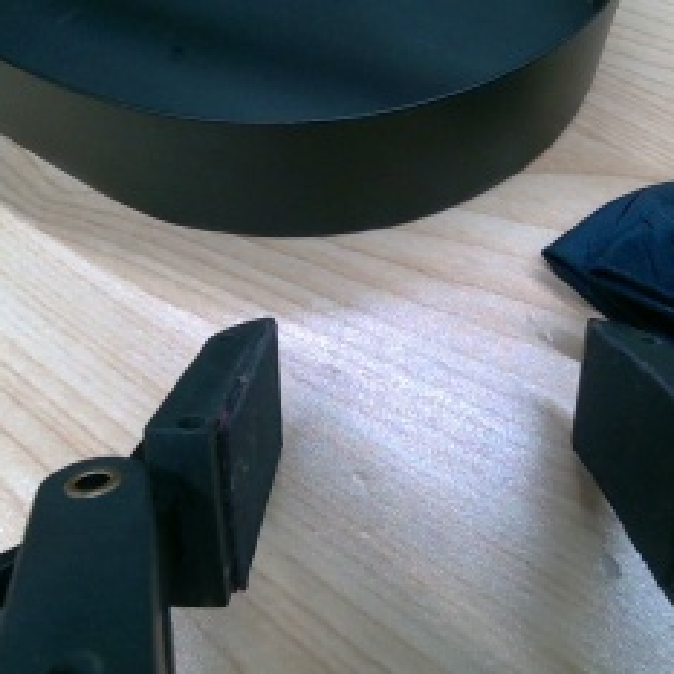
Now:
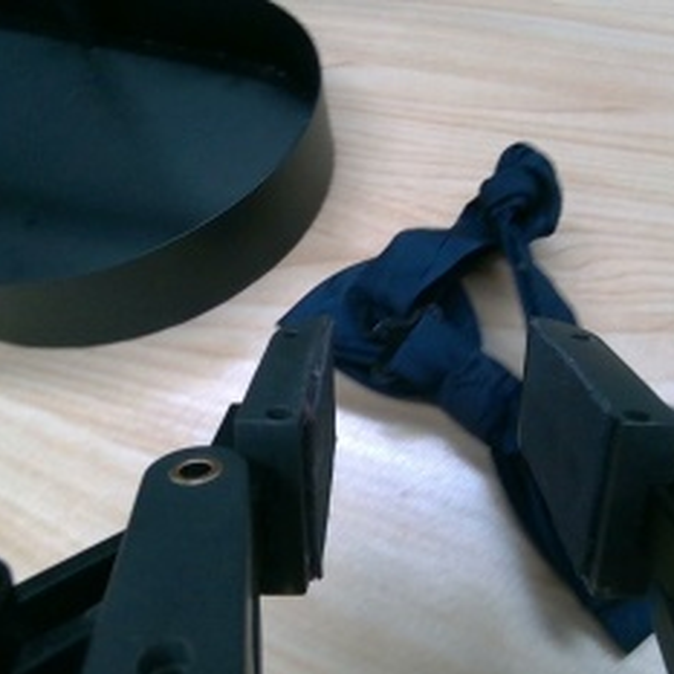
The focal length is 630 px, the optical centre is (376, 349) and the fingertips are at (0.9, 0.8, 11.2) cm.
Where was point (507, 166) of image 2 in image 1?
out of view
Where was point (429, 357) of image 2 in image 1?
out of view
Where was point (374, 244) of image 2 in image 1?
[666, 162]
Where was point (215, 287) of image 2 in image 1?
[440, 185]
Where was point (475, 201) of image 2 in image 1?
out of view
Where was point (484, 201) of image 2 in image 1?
out of view
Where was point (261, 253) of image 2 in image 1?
[508, 149]
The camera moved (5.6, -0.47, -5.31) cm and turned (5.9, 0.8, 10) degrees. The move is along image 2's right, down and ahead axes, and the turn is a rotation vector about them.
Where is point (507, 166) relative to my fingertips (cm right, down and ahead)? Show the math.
In image 1: out of view, so can't triangulate
Estimated depth ≈ 16.4 cm
Right of the camera = (x - centre x) · depth / focal length = (507 - 376) · 16.4 / 630 = 3.4 cm
Down from the camera = (y - centre y) · depth / focal length = (166 - 349) · 16.4 / 630 = -4.8 cm
Offset = (right, down, depth) - fingertips = (3.4, -4.8, 16.4) - (0.9, 0.8, 11.2) = (2.5, -5.6, 5.2) cm
Would closing now pinch that exact spot? no
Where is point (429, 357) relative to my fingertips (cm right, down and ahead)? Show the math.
In image 1: out of view, so can't triangulate
Estimated depth ≈ 15.0 cm
Right of the camera = (x - centre x) · depth / focal length = (429 - 376) · 15.0 / 630 = 1.3 cm
Down from the camera = (y - centre y) · depth / focal length = (357 - 349) · 15.0 / 630 = 0.2 cm
Offset = (right, down, depth) - fingertips = (1.3, 0.2, 15.0) - (0.9, 0.8, 11.2) = (0.4, -0.6, 3.8) cm
Would closing now pinch that exact spot? no
